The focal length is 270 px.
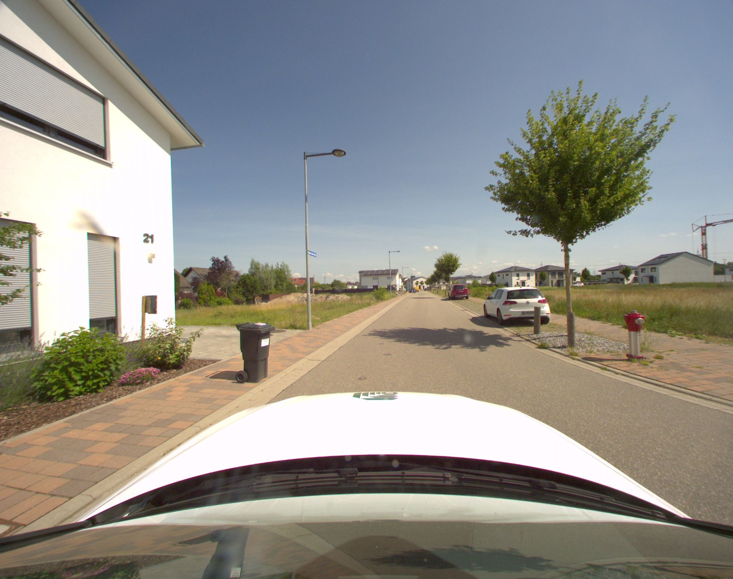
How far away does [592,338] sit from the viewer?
23.7 ft

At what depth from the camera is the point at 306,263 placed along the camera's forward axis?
1005cm

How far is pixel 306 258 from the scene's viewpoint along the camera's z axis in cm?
1001

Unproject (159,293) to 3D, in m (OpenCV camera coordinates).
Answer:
(-5.55, 0.13, 7.19)

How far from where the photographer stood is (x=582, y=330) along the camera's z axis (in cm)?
866

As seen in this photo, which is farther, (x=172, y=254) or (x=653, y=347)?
(x=172, y=254)

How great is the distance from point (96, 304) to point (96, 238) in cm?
139

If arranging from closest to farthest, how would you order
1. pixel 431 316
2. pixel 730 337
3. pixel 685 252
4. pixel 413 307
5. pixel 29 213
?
pixel 29 213, pixel 730 337, pixel 431 316, pixel 413 307, pixel 685 252

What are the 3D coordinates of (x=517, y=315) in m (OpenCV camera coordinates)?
(5.40, 1.03, 10.16)

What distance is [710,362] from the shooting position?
5104mm

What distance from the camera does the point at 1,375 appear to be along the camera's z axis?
11.9ft

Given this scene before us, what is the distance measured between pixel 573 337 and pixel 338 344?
635 centimetres

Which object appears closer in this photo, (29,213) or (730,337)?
(29,213)

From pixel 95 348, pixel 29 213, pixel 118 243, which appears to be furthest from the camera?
pixel 118 243

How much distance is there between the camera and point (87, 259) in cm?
564

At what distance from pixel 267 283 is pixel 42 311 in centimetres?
5909

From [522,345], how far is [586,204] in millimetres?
3781

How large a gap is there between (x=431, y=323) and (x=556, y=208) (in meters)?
6.17

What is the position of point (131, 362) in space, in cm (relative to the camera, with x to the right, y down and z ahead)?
(-428, 132, 489)

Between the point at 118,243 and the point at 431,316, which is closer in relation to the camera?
the point at 118,243

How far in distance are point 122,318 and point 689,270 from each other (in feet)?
392

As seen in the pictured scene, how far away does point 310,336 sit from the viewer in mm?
8642

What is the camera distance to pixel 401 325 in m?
11.3
